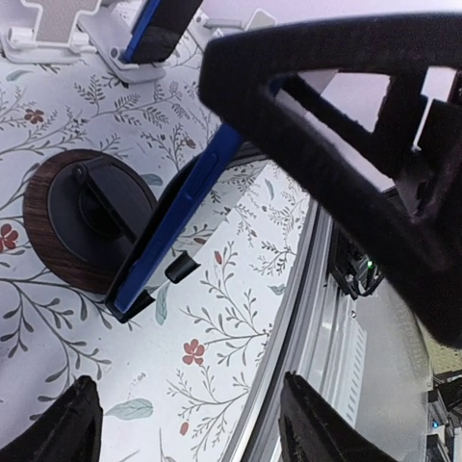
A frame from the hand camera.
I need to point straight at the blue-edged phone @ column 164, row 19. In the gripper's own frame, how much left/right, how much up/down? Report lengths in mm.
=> 22 mm to the left / 140 mm up
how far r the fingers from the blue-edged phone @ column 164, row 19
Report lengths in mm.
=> 262 mm
